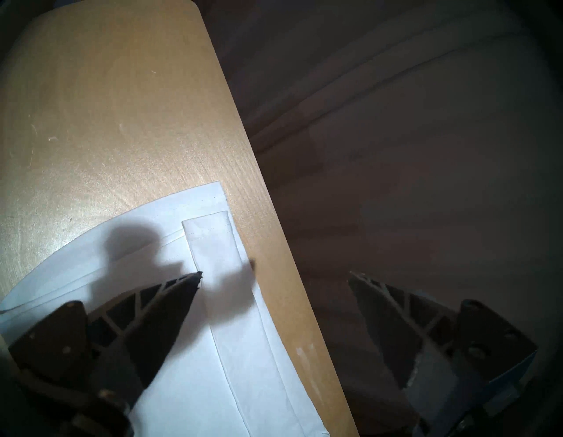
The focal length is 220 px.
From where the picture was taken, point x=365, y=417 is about 1188 millimeters away.
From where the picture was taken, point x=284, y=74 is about 756 millimeters away.
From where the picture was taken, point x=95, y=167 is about 156 millimeters away.
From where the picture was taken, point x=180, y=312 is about 92 millimeters away.
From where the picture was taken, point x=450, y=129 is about 477 millimeters away.
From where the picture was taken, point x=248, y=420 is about 203 millimeters away.
